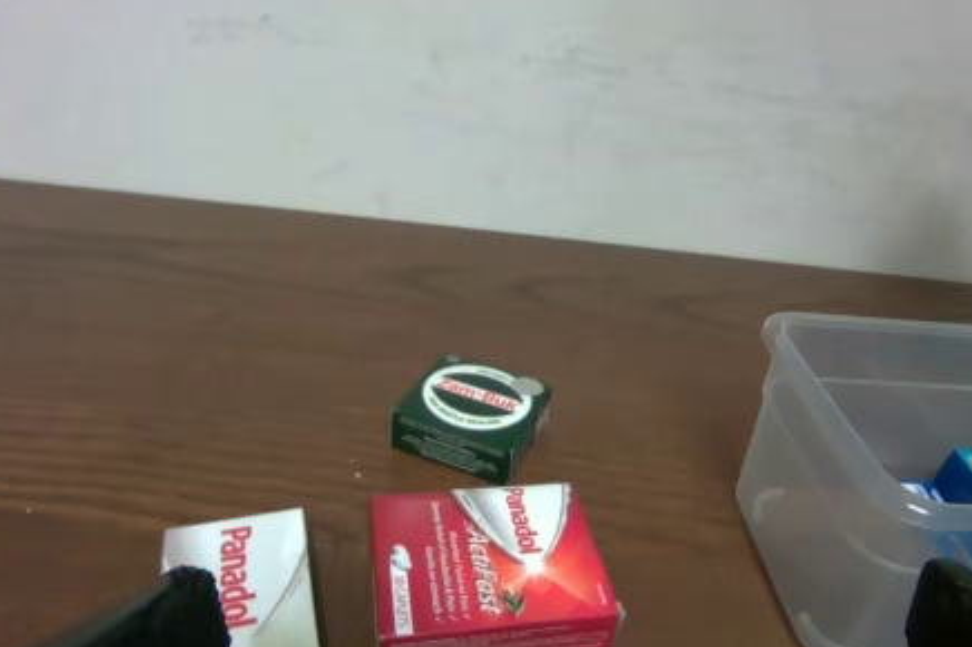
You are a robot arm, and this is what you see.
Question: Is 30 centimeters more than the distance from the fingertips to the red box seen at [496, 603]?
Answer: Yes.

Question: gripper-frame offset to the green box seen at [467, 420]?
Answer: 4.1 centimeters left / 11.7 centimeters down / 23.3 centimeters forward.

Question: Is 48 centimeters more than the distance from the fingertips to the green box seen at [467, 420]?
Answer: Yes.

